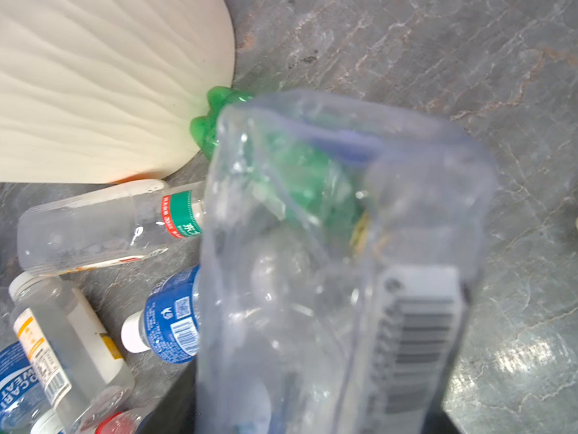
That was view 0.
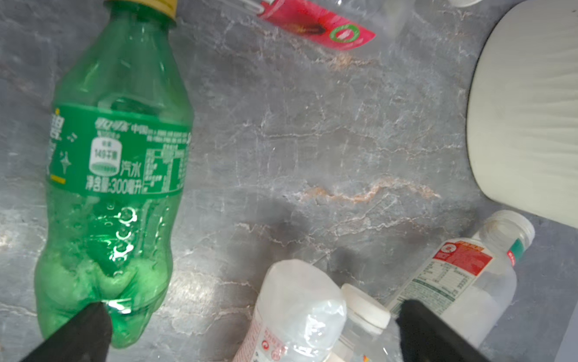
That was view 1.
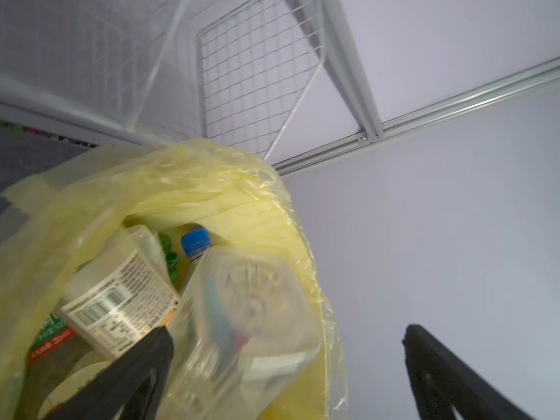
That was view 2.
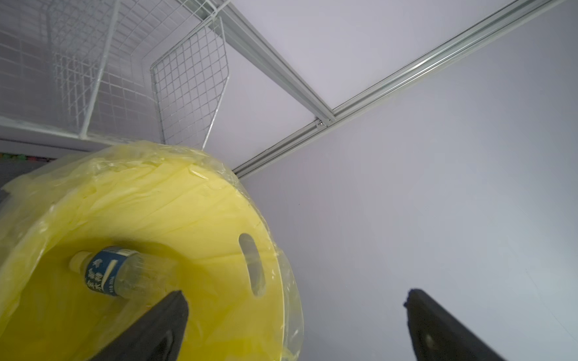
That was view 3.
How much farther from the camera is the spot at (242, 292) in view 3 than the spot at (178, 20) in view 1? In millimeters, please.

157 mm

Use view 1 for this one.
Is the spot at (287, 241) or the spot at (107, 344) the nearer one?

The spot at (107, 344)

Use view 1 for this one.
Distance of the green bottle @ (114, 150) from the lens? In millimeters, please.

106 mm

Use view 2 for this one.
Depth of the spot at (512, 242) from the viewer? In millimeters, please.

449 mm

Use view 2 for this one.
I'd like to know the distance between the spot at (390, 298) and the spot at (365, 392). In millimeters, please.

228 mm

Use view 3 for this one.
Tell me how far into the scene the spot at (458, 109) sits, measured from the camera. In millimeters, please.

489 mm

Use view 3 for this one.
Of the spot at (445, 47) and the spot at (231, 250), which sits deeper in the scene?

The spot at (445, 47)

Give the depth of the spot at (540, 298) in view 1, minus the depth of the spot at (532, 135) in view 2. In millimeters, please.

109 mm

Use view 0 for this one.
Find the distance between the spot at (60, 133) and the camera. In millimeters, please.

185 mm

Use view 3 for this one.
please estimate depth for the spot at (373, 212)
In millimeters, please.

575 mm

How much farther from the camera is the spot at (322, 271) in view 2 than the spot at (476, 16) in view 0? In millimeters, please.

394 mm

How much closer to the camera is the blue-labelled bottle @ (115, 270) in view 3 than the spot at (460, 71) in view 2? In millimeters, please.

124 mm

